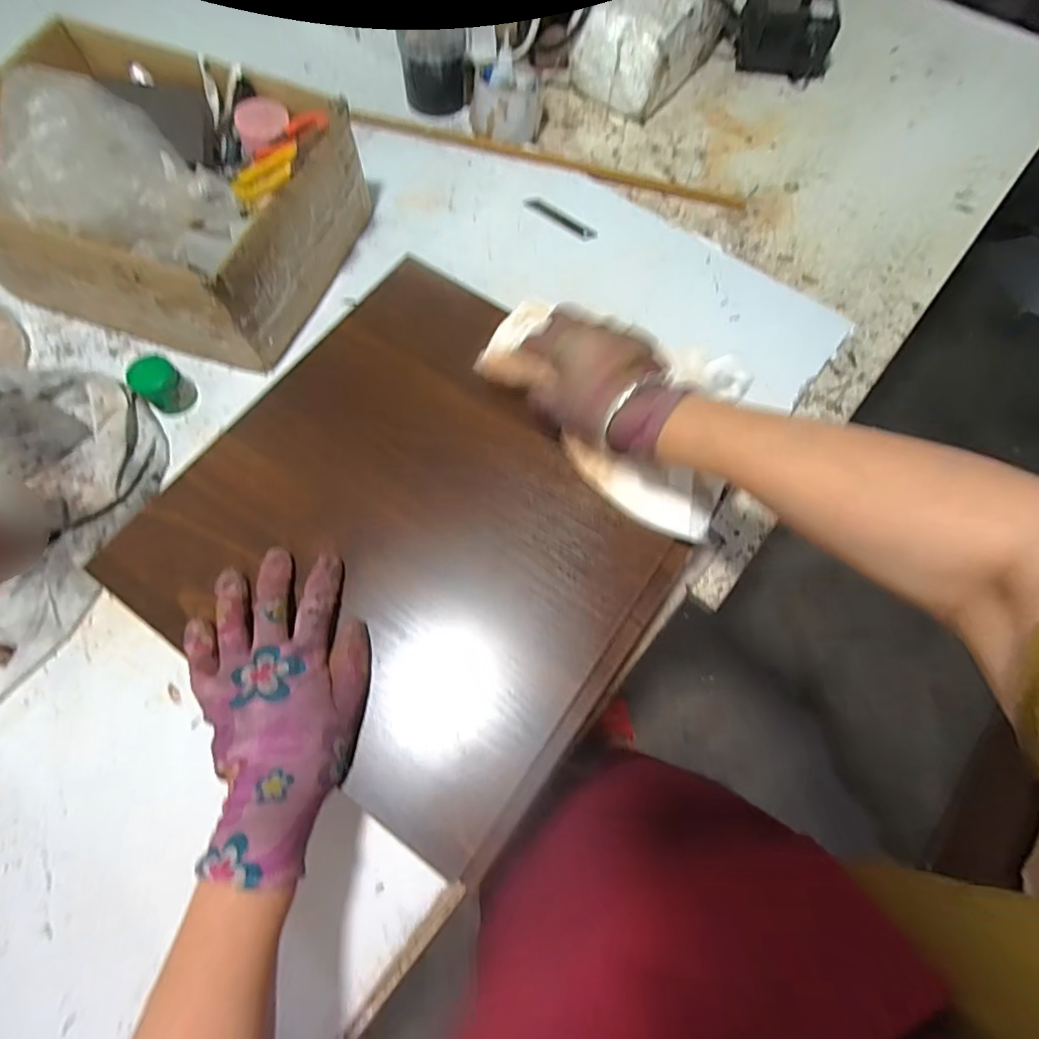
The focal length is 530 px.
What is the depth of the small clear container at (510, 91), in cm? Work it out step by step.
Opposite edges: (508, 48), (508, 145)
True span ~ 11.9 cm
Span in pixels = 145 - 48 = 97 px
Depth = focal length * true span / span in pixels = 530 * 11.9 / 97 = 65.0 cm
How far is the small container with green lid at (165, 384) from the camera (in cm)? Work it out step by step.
Opposite edges: (134, 360), (189, 409)
True span ~ 7.0 cm
Span in pixels = sqrt((189 - 134)**2 + (409 - 360)**2) = 74 px
Depth = focal length * true span / span in pixels = 530 * 7.0 / 74 = 50.1 cm
